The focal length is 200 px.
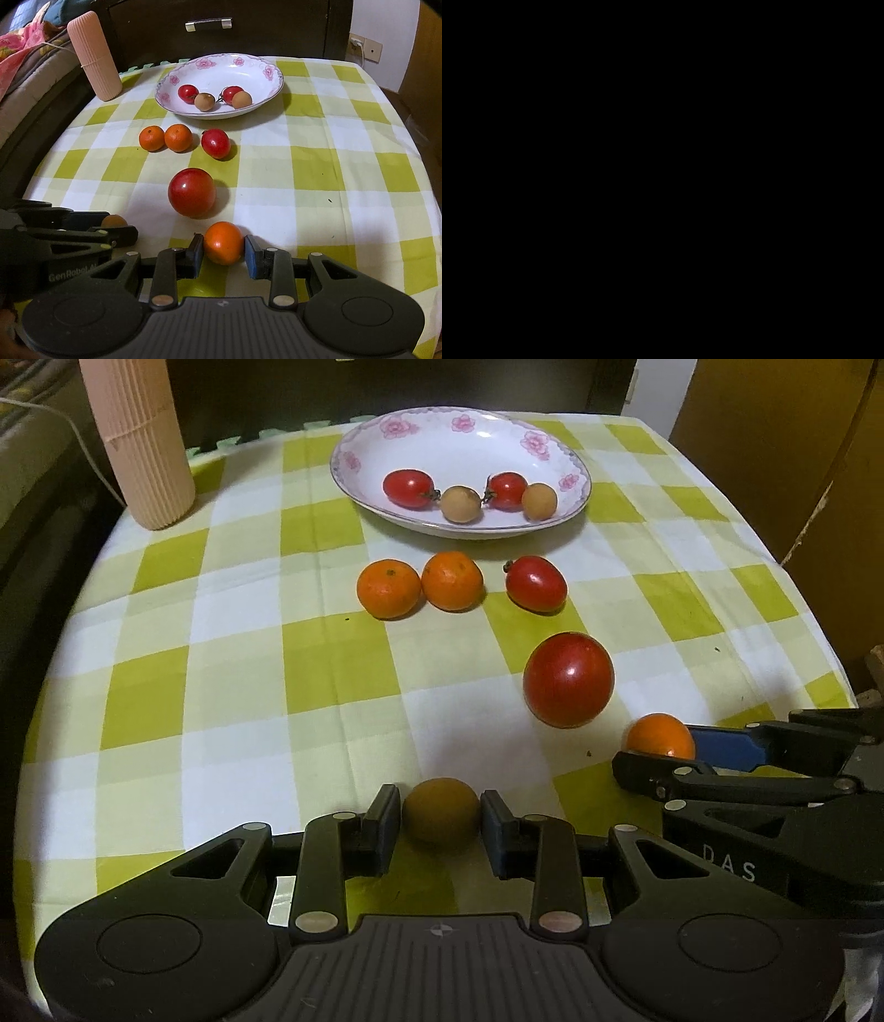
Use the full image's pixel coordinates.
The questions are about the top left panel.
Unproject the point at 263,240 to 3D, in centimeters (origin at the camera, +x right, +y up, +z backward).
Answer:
(3.4, -4.1, -16.8)

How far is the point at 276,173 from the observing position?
0.659 ft

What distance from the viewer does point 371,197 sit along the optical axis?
0.171m

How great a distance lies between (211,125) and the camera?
24.9 cm

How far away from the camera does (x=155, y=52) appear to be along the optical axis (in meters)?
0.364

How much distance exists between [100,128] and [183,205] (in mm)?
232

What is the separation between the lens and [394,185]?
0.170m

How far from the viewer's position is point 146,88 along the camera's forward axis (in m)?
0.329

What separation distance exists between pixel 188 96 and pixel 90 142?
169mm

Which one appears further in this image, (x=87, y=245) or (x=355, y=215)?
(x=355, y=215)

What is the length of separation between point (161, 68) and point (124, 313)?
439 millimetres

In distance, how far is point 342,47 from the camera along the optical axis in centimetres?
27.4

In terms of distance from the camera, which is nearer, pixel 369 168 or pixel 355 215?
pixel 355 215

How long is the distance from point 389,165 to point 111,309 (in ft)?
0.907

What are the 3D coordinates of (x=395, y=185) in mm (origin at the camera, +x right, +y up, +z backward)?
(194, 7, -170)

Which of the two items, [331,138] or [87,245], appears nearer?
[87,245]

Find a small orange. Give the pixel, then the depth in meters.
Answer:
(223, 243), 0.127 meters

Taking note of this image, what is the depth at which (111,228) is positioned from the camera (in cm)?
14.5
